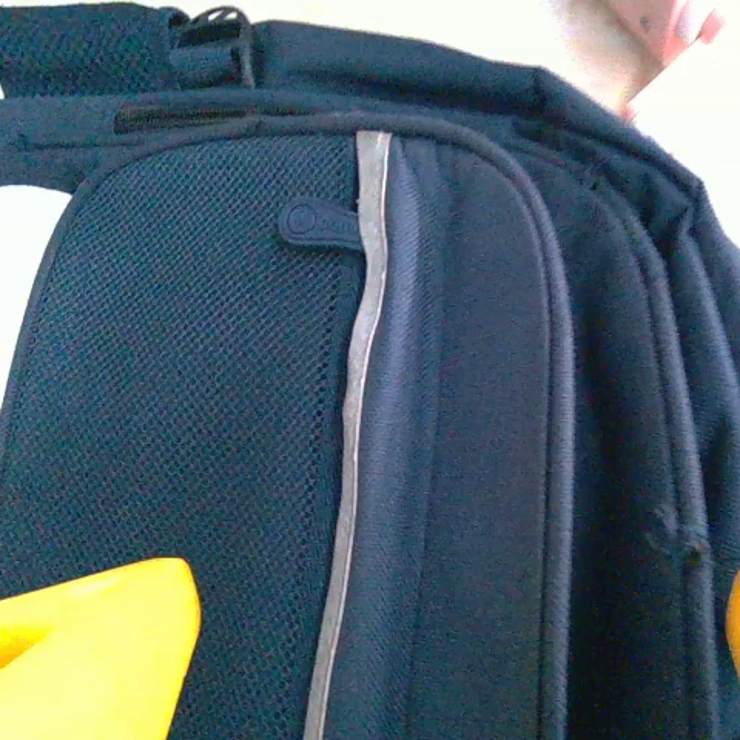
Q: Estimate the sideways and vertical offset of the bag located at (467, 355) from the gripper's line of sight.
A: right 1 mm, up 15 mm
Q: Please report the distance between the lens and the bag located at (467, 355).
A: around 138 mm
